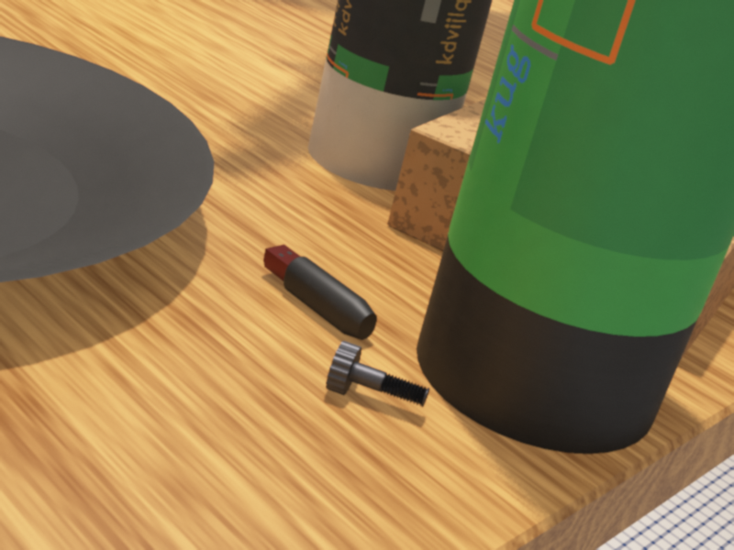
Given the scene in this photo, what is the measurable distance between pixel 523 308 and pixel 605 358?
2.6cm

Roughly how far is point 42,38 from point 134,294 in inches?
8.98

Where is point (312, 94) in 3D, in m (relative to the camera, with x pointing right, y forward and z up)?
(-0.026, 0.510, 0.087)

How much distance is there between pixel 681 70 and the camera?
24.3 cm

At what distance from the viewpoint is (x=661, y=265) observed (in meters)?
0.268

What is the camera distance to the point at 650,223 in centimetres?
26.1

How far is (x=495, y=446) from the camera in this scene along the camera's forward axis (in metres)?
0.291

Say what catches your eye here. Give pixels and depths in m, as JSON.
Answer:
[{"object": "plug", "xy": [321, 291], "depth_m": 0.324}]

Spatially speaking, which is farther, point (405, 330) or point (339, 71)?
point (339, 71)

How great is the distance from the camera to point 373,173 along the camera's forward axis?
42.5 centimetres

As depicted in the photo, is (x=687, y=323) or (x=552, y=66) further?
(x=687, y=323)

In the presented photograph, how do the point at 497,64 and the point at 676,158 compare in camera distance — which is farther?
the point at 497,64

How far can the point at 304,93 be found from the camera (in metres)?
0.508

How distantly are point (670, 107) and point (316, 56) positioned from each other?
0.341 m

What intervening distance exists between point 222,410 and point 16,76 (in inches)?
7.75

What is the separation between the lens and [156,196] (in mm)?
343

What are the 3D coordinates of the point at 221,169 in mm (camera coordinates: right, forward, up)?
(-57, 412, 41)

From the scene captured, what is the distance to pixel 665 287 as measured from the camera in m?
0.273
